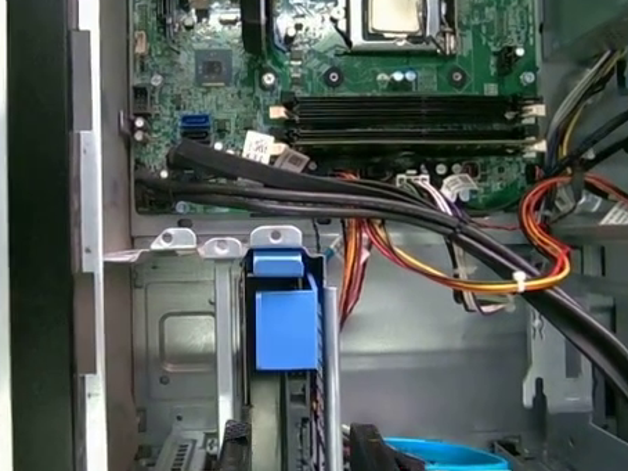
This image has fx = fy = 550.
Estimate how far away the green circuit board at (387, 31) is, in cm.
33.2
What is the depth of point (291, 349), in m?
0.182
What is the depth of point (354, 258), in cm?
26.9
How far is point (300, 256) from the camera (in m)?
0.186
